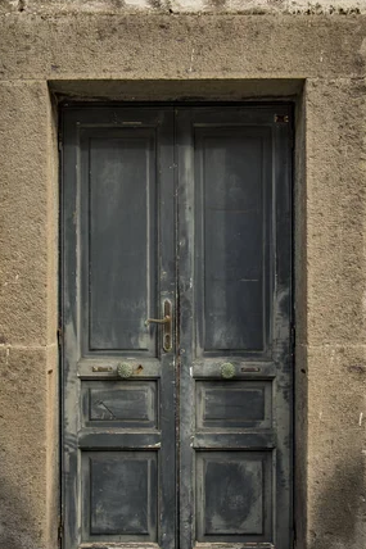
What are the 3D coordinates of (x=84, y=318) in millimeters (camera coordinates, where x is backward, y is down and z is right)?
(-3393, 221, -493)

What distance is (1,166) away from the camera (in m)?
3.18

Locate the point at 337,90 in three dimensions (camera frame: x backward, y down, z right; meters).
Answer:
(-3.21, -0.84, 0.70)

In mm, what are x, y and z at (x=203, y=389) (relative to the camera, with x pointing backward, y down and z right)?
(-3387, 573, 103)

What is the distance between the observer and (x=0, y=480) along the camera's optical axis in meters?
3.11

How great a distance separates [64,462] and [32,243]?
1098mm

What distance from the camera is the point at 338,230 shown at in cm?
318

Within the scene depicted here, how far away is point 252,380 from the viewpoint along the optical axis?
133 inches

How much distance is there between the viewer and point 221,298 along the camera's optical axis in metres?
3.40

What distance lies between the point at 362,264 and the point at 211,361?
85 centimetres

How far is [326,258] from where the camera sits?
10.4ft

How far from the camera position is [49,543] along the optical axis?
124 inches

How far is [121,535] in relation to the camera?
336 centimetres

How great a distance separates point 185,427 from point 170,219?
103 centimetres

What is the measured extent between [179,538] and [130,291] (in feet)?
4.11

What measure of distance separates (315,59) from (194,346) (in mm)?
1456

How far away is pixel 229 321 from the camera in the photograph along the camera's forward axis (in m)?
3.40

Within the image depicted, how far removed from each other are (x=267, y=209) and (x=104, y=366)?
3.67 feet
